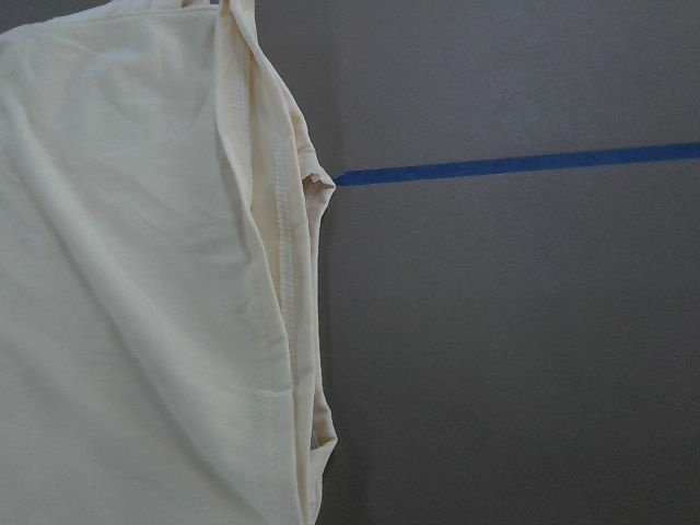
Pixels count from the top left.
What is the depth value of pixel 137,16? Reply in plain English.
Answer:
The camera is separated from pixel 137,16 by 0.383 m.
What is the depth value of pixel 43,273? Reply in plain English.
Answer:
The camera is separated from pixel 43,273 by 0.320 m.
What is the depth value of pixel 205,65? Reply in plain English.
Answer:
The camera is separated from pixel 205,65 by 0.359 m.
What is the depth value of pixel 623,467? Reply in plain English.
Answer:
The camera is separated from pixel 623,467 by 0.243 m.
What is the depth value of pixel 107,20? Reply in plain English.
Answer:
The camera is separated from pixel 107,20 by 0.387 m.
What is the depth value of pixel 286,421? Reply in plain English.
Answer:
The camera is separated from pixel 286,421 by 0.269 m.
